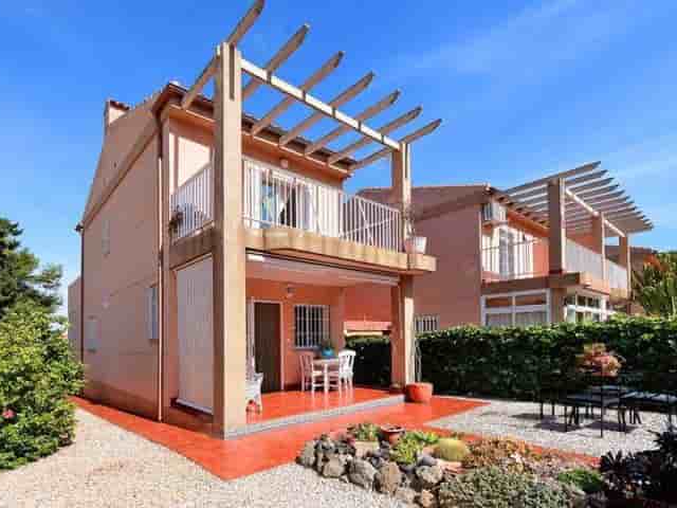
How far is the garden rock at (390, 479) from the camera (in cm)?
514.1
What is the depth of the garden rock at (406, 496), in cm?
493.9
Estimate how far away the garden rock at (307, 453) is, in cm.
607.8
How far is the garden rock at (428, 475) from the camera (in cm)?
491.8
